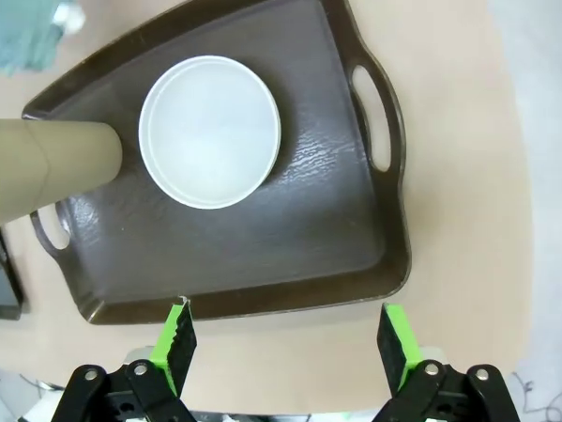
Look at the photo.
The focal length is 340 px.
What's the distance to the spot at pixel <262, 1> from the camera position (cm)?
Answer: 25.9 cm.
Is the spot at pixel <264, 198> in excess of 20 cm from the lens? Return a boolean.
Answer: True
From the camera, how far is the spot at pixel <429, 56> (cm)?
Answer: 24.2 cm.
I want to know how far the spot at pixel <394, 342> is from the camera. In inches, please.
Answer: 4.5 in.
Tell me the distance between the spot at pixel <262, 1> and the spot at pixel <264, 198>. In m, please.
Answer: 0.177 m.
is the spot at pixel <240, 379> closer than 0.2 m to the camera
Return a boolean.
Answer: False
